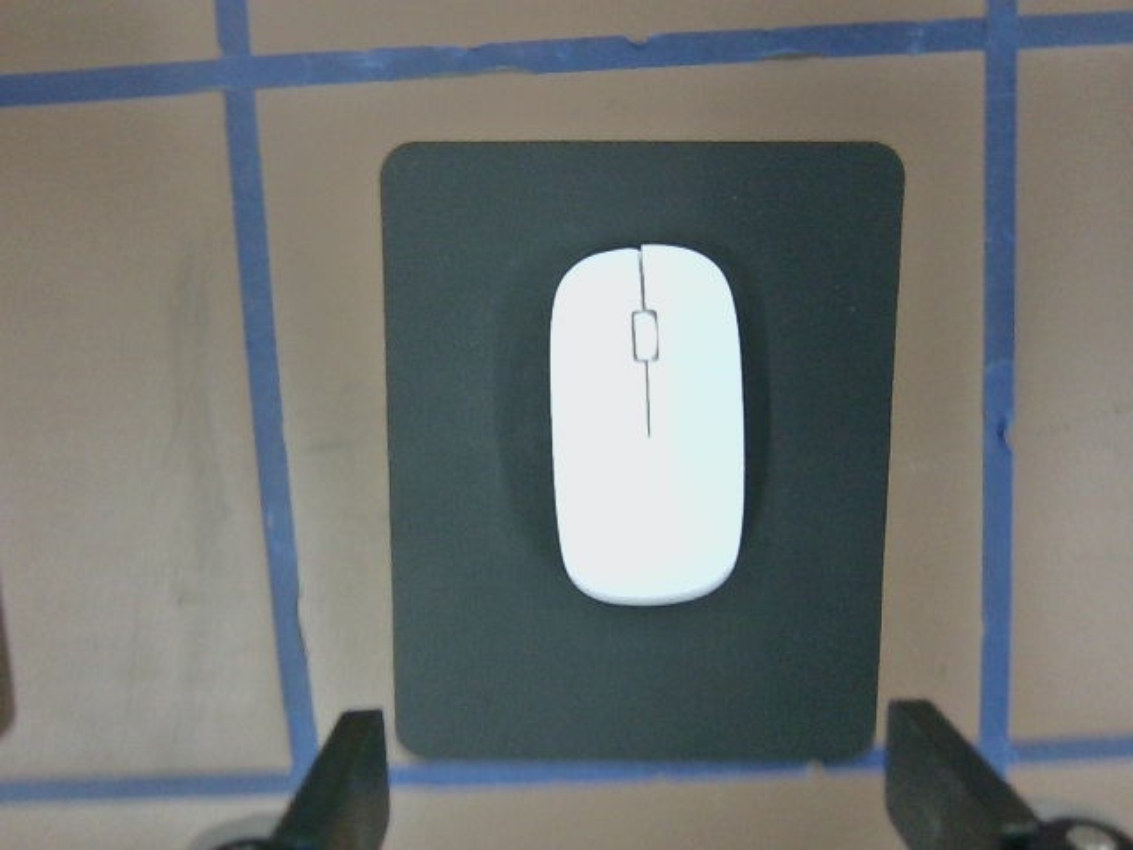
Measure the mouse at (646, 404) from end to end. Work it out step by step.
True size ≈ 11.3 cm
Endpoints: (641, 245), (654, 604)
Size in the image = √((654 − 641)² + (604 − 245)²) = 359 px
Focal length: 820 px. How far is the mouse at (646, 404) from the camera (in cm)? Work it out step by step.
Distance = focal length × true size / size in the image = 820 × 11.3 / 359 = 25.8 cm
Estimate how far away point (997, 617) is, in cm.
27.7
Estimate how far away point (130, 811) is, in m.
0.29
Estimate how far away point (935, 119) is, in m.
0.26
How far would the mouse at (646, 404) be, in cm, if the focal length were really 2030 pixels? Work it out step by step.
Distance = focal length × true size / size in the image = 2030 × 11.3 / 359 = 63.9 cm
